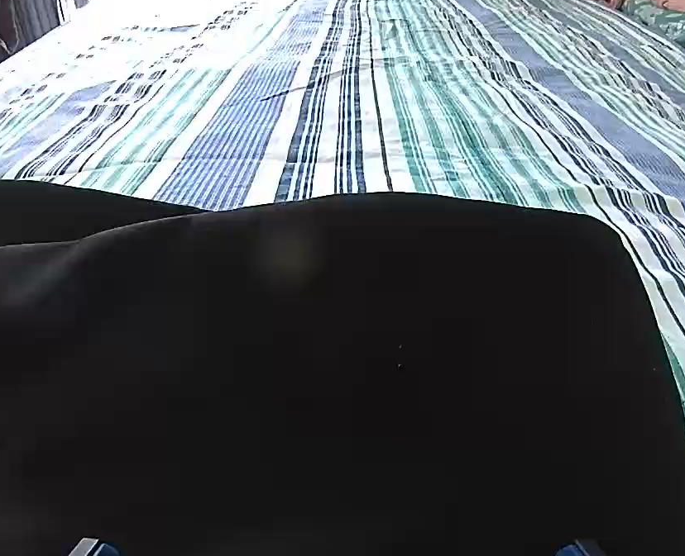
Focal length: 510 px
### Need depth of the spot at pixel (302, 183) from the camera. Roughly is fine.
27 cm, roughly.

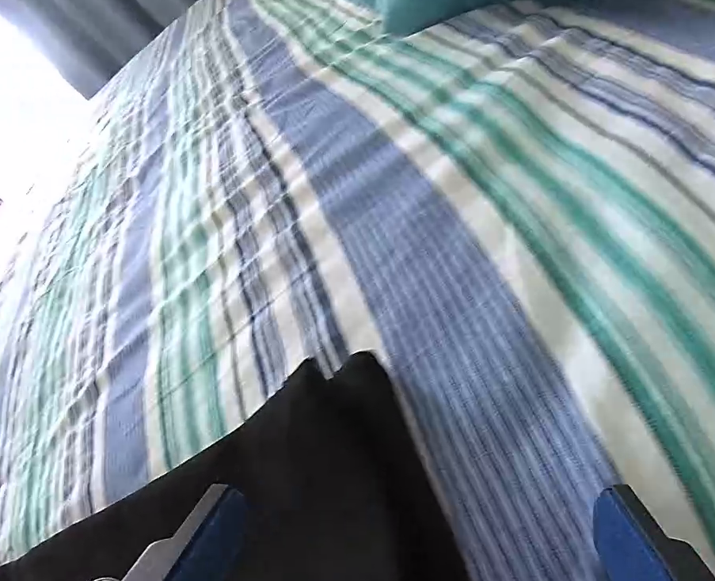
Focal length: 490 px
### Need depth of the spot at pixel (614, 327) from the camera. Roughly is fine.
14 cm, roughly.

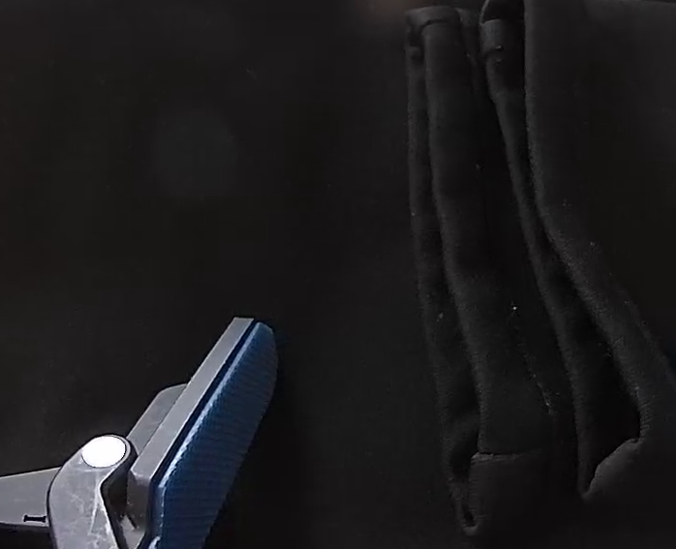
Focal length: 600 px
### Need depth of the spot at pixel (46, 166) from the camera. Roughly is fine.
13 cm, roughly.

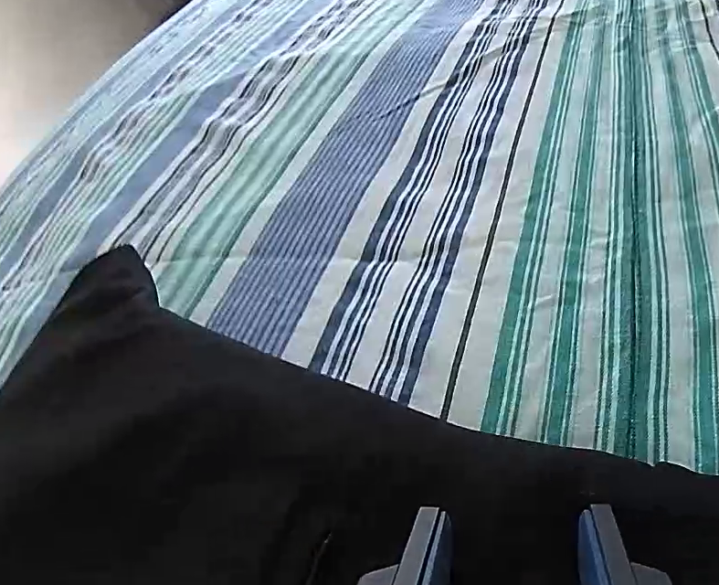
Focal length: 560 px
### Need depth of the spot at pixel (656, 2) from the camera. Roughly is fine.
36 cm, roughly.

